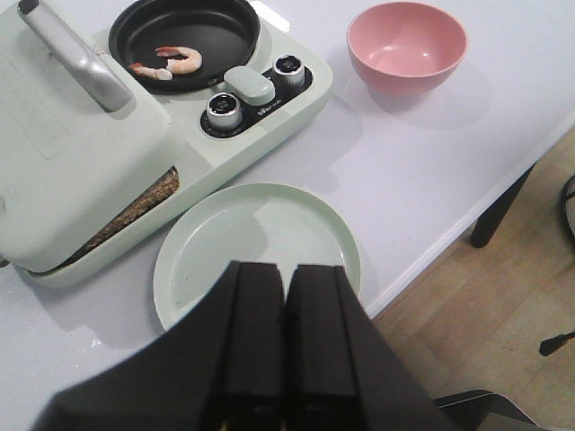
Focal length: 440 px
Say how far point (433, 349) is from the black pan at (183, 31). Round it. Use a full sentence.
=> The segment joining point (433, 349) and the black pan at (183, 31) has a length of 100cm.
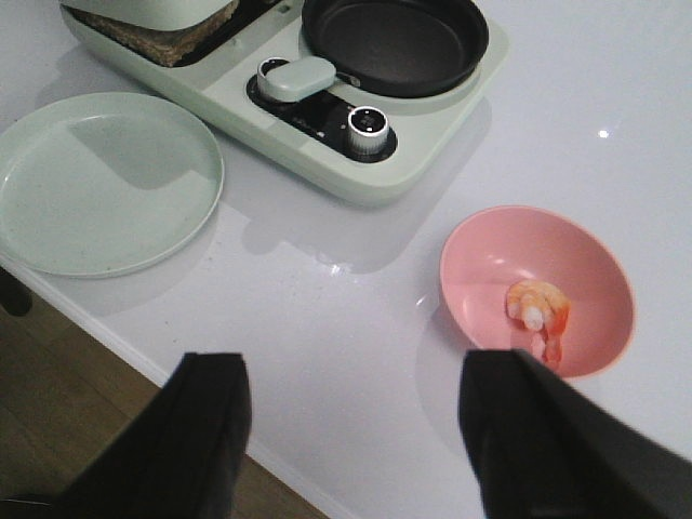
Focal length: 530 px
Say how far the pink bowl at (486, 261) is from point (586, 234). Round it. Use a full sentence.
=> The segment joining the pink bowl at (486, 261) and point (586, 234) has a length of 7cm.
